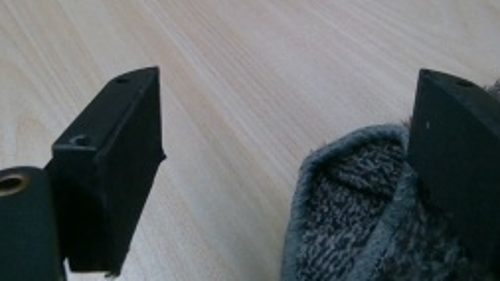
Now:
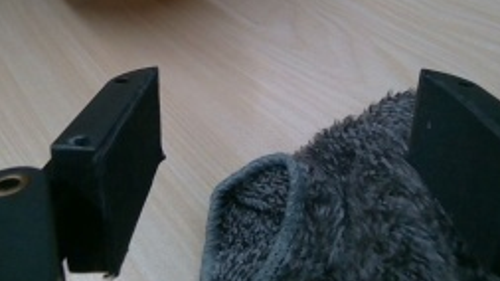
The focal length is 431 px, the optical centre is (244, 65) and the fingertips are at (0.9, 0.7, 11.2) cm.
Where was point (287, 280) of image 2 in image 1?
[393, 276]
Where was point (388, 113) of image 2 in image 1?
out of view
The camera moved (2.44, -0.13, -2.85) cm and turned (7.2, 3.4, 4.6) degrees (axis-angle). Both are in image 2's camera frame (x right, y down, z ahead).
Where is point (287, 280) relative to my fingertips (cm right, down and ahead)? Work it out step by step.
In image 1: (393, 276)
Lens distortion: small
Corrected for the turn = (393, 276) rotated by (-7.2, -3.4, -4.6) degrees = (394, 330)
Disparity in x = 394 - 287 = 107 px
Pixels from centre = 394 - 244 = 150 px
Depth = (focal length * move right - pixels from centre * move ahead) / disparity = (431 * 2.44 - 150 * (-2.85)) / 107 = (1051.64 - (-427.5)) / 107 = 1479.14 / 107 = 13.8 cm
Right of the camera = (x - centre x) * depth / focal length = (287 - 244) * 13.8 / 431 = 1.4 cm
Down from the camera = (y - centre y) * depth / focal length = (280 - 65) * 13.8 / 431 = 6.9 cm
From the fingertips = (right, down, depth) - fingertips = (1.4, 6.9, 13.8) - (0.9, 0.7, 11.2) = (0.5, 6.2, 2.6) cm
Between the fingers? no
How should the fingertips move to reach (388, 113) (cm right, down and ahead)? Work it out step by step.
In image 1: out of view, so can't triangulate
Estimated depth: about 14.9 cm
Right of the camera = (x - centre x) * depth / focal length = (388 - 244) * 14.9 / 431 = 5.0 cm
Down from the camera = (y - centre y) * depth / focal length = (113 - 65) * 14.9 / 431 = 1.7 cm
From the fingertips = (right, down, depth) - fingertips = (5.0, 1.7, 14.9) - (0.9, 0.7, 11.2) = (4.1, 1.0, 3.7) cm
Between the fingers? no
